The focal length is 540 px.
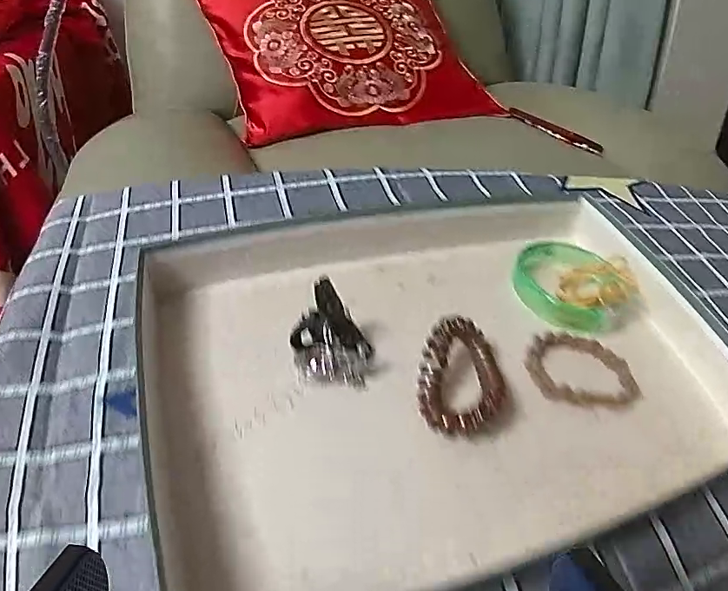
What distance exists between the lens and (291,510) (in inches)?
7.49

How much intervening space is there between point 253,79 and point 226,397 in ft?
2.164

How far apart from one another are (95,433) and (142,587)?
0.081 metres

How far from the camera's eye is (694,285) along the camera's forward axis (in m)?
0.343

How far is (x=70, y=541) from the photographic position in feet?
0.572

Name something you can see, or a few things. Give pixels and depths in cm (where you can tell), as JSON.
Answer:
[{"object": "black hair clip", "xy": [329, 333], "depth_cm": 24.4}, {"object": "red cushion", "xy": [345, 47], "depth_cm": 77.7}, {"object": "lighter bead bracelet", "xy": [584, 370]}, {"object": "dark brown bead bracelet", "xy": [464, 378]}, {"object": "green bangle", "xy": [566, 287]}, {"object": "cream tray", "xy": [349, 541], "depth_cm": 18.2}]

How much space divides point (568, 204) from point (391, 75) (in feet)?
1.735

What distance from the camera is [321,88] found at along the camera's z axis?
754 millimetres

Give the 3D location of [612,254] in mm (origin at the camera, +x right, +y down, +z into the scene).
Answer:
(165, -33, 331)

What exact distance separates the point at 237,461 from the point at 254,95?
0.678 m

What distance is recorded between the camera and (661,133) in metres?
0.789

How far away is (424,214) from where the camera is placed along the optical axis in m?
0.320

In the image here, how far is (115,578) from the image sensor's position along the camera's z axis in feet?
0.542

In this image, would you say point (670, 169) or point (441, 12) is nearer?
point (670, 169)

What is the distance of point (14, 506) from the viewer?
18.2 centimetres

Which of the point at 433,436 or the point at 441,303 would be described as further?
the point at 441,303

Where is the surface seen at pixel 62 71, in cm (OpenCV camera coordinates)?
(-61.0, -50.3, 93.1)

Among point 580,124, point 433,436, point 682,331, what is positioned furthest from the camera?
point 580,124
